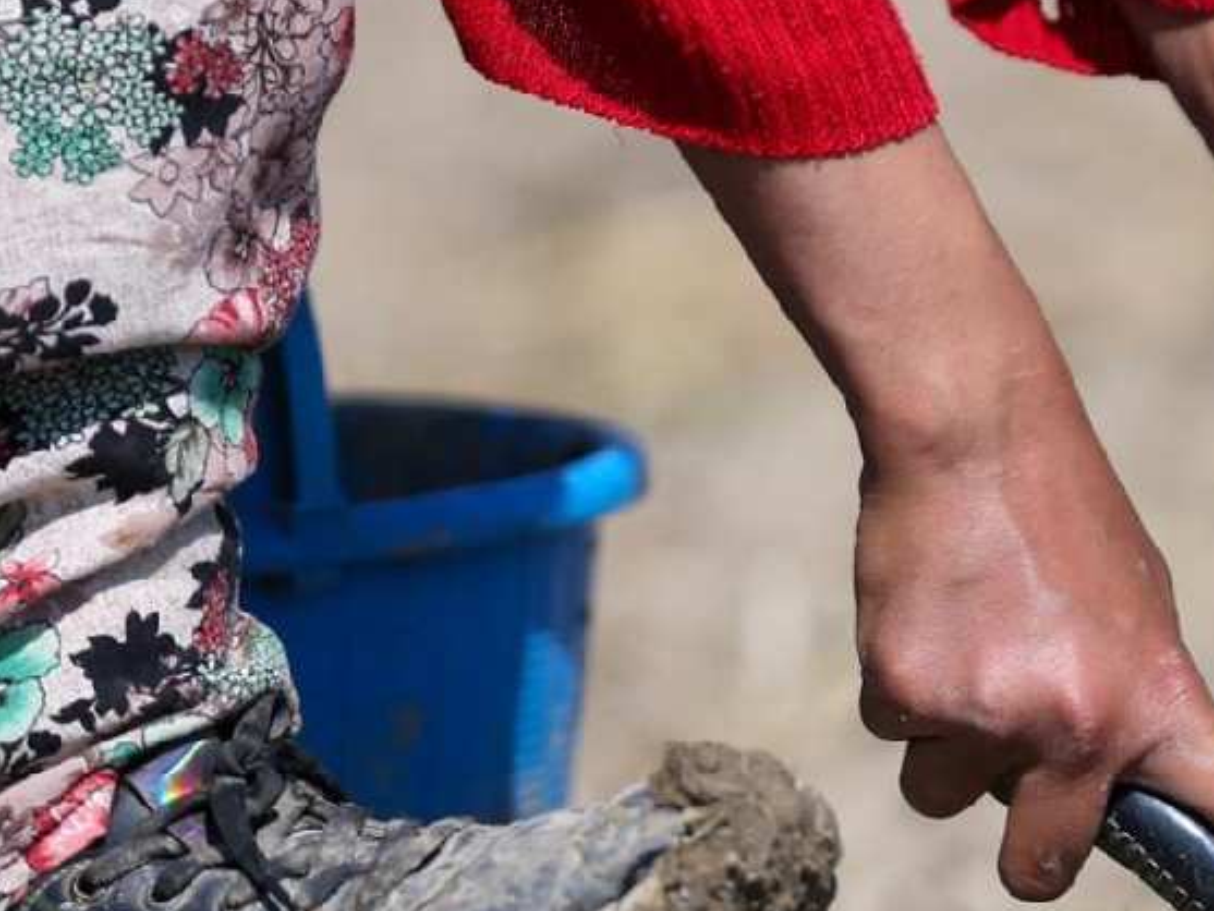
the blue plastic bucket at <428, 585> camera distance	144.5 cm.
